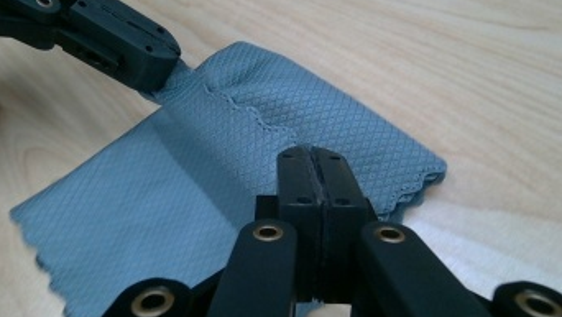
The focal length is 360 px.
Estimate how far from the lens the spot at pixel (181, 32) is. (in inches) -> That's 9 in.
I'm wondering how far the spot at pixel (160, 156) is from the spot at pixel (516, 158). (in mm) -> 155 mm or so.
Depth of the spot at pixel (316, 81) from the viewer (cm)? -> Around 16 cm.
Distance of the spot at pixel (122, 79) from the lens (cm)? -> Maybe 15 cm.
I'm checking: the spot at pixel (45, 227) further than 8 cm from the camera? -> Yes.
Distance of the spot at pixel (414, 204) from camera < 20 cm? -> Yes.
